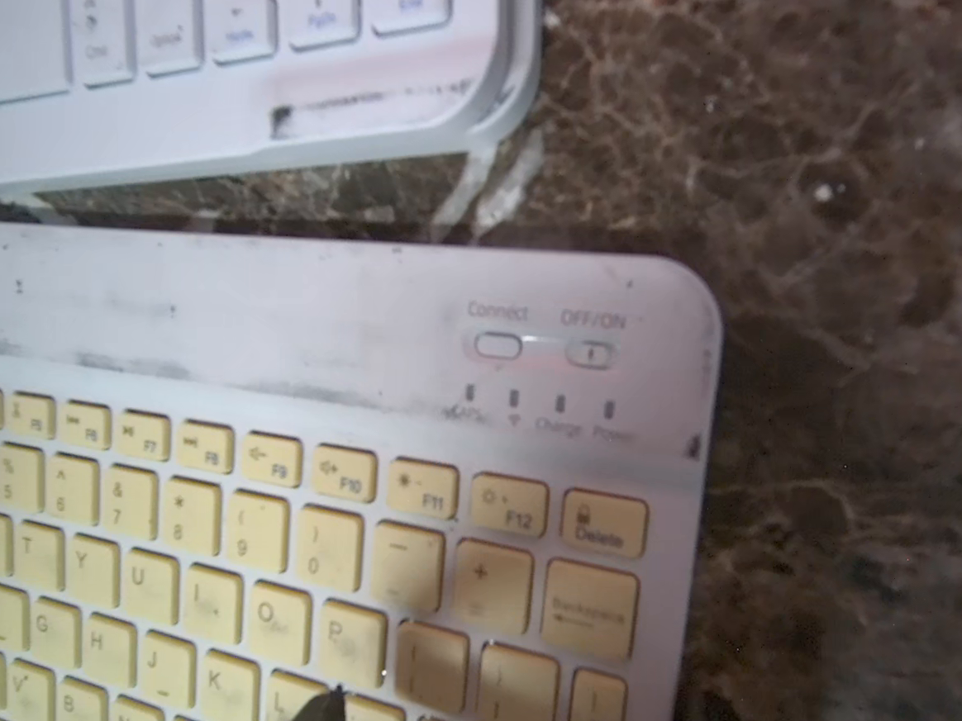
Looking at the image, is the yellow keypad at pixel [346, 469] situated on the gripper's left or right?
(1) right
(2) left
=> (2) left
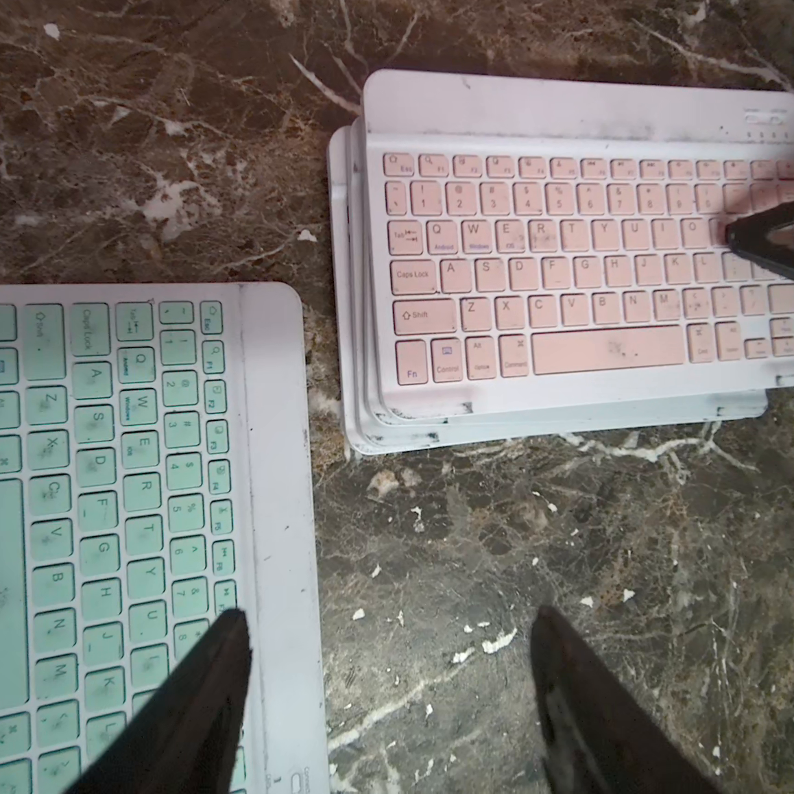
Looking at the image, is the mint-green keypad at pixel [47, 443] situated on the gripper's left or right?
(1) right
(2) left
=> (2) left
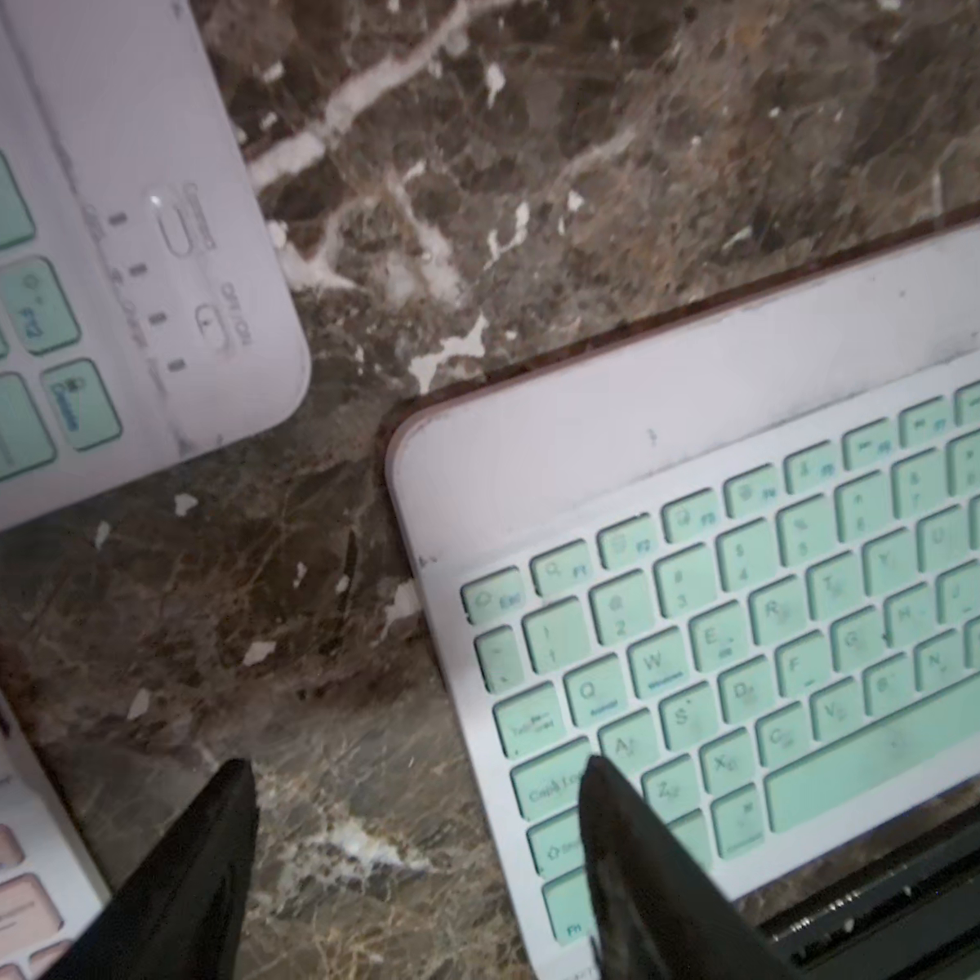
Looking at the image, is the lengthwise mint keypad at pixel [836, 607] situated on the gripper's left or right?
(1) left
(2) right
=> (2) right
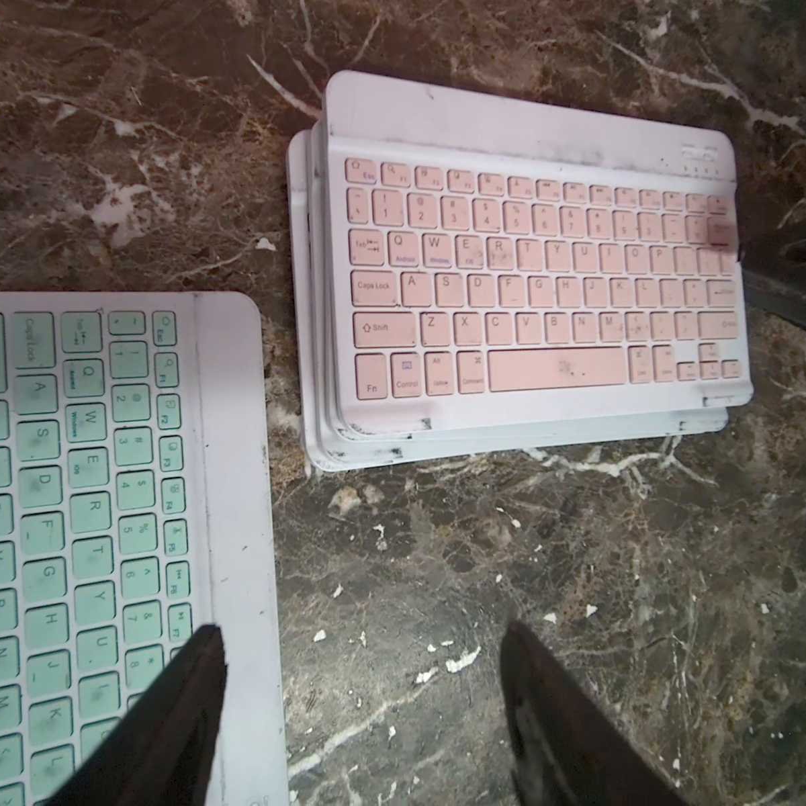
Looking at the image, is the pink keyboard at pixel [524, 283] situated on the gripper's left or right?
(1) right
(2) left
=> (1) right
